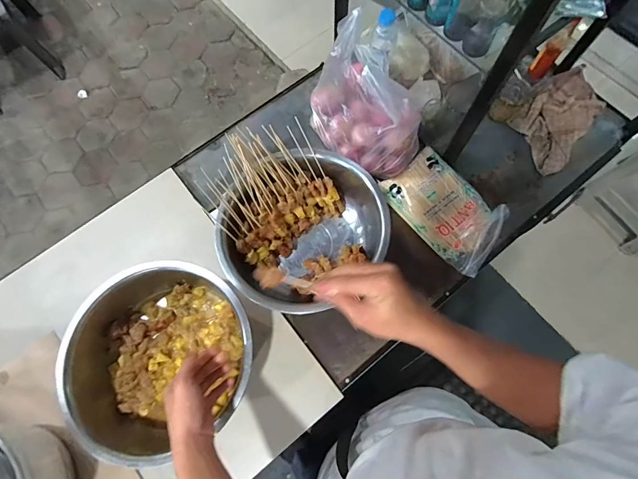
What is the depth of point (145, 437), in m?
0.538
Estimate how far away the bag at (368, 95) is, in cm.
66.8
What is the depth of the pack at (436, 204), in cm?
70.9
